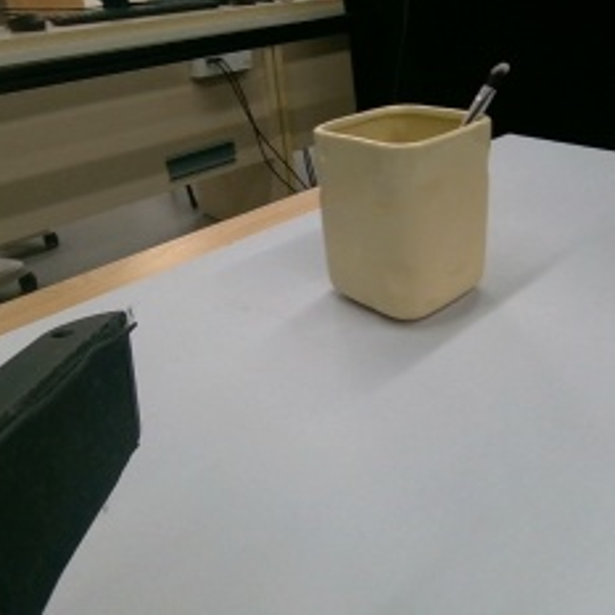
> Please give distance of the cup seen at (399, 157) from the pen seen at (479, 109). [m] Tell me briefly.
Going straight from the cup seen at (399, 157) to the pen seen at (479, 109) covers 0.072 m.
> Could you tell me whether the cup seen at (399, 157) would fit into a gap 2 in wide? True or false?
False.
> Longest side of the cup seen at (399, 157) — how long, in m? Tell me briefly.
Tip to tip, the cup seen at (399, 157) measures about 0.137 m.
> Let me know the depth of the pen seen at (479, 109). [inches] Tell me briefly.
From where the picture was taken, the pen seen at (479, 109) is about 12.9 in away.
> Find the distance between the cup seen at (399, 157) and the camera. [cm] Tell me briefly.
From the viewpoint of this photo, the cup seen at (399, 157) is 28.9 cm away.
